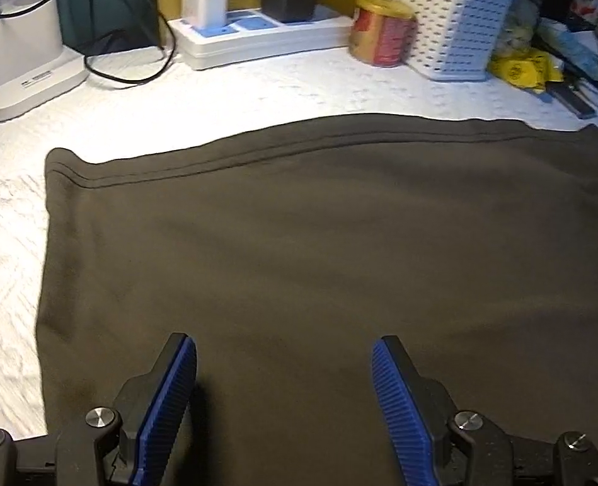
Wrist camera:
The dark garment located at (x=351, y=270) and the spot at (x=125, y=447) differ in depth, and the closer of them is the spot at (x=125, y=447).
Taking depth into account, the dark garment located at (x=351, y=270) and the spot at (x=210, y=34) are 22.8 centimetres apart.
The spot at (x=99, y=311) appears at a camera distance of 13.8 centimetres.
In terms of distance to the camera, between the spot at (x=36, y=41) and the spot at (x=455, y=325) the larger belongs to the spot at (x=36, y=41).
